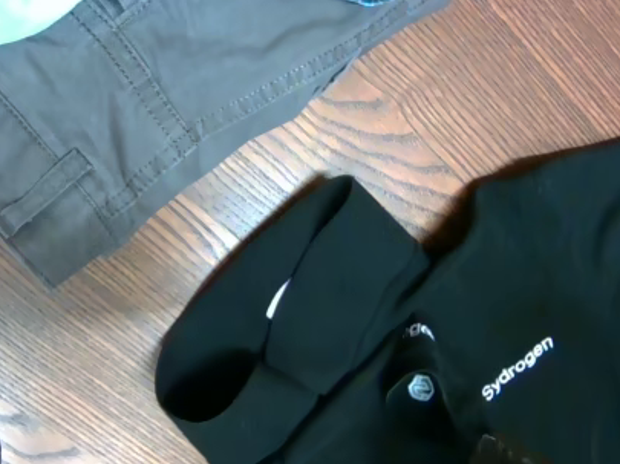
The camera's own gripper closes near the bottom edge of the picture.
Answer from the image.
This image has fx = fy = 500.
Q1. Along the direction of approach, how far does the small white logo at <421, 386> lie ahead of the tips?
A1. About 177 millimetres.

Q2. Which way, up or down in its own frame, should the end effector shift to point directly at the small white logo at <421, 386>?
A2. Down.

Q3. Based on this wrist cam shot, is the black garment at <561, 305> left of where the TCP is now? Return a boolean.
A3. False

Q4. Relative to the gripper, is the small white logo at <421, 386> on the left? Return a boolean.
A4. False

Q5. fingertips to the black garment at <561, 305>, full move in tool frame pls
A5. Right by 225 millimetres, down by 97 millimetres, forward by 229 millimetres.

